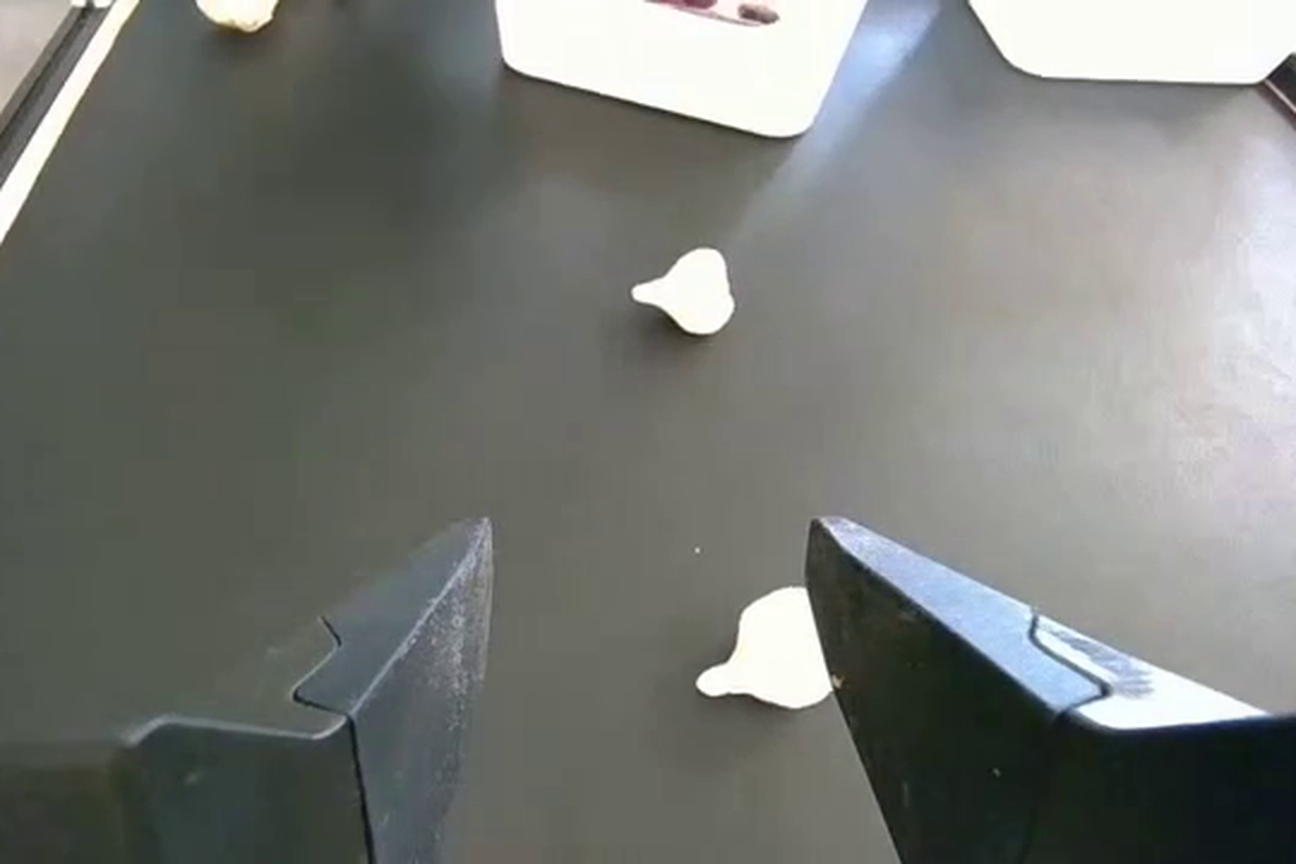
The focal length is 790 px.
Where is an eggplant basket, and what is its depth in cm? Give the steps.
Pixel: (678, 54)
Endpoints: (510, 69), (836, 69)
Size in the image = 836 - 510 = 326 px
Physical size ≈ 18.0 cm
Distance from the camera = focal length × physical size / size in the image = 790 × 18.0 / 326 = 43.6 cm
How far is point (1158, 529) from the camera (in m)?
0.301
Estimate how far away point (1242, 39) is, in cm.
47.3
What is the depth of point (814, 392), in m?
0.326
